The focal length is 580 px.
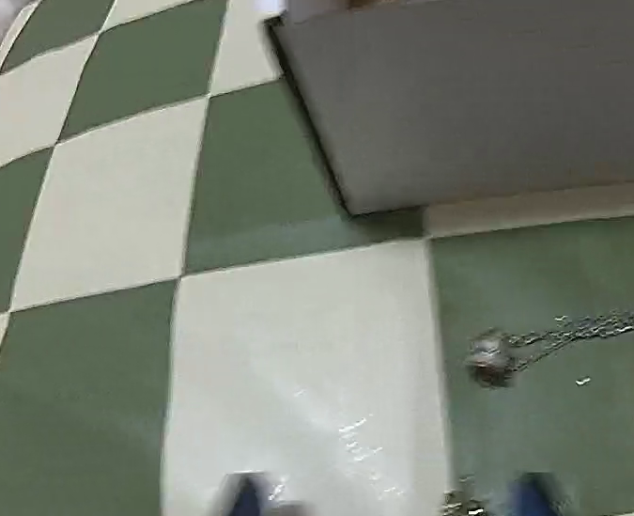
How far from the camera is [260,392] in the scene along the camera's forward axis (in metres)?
0.152

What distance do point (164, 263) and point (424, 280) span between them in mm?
84

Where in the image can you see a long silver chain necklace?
[629, 323]

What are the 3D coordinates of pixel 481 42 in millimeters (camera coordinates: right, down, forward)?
(34, -47, 115)

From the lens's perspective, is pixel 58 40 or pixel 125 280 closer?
pixel 125 280

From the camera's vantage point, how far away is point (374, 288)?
158 millimetres

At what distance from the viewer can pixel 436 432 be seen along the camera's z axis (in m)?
0.133

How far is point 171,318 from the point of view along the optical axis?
0.172 metres

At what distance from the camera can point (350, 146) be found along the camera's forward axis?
0.477 feet

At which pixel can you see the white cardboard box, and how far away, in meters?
[601,91], 0.123 meters

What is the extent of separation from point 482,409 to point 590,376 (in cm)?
2.9

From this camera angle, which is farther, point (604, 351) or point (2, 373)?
point (2, 373)

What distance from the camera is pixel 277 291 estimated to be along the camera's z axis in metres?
0.166

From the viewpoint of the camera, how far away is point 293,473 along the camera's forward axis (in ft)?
0.453

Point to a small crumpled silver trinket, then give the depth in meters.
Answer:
(462, 514), 0.122 meters

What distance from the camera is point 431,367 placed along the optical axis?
0.142 meters

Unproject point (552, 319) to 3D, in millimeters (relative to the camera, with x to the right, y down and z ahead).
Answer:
(60, 15, 139)

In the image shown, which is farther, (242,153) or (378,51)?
(242,153)

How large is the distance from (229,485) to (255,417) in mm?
19
